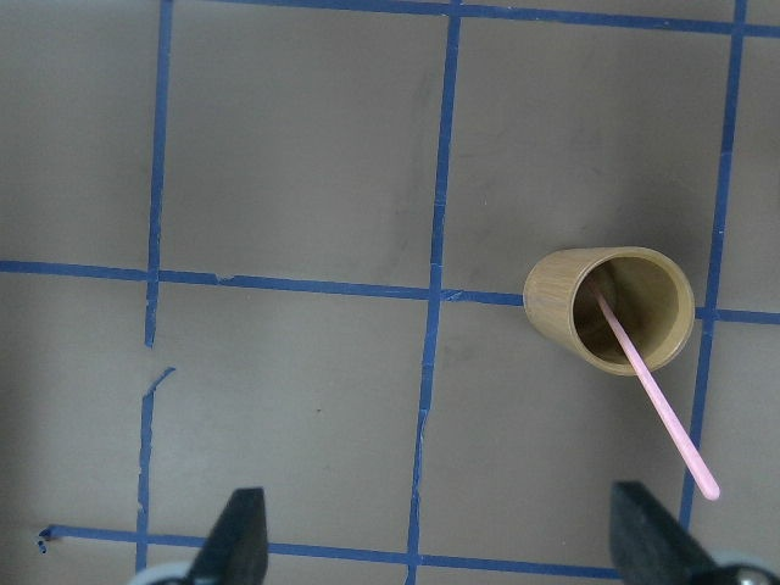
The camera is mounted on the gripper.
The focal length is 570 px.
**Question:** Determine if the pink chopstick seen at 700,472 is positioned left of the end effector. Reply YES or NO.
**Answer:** NO

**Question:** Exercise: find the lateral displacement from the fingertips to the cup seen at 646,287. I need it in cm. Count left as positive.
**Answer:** -17

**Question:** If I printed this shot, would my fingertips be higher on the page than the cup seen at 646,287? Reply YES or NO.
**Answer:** NO

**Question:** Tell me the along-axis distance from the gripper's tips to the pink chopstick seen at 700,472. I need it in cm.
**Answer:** 13

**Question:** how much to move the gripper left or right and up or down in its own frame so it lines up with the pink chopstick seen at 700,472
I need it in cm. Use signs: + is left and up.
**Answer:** (-15, -5)

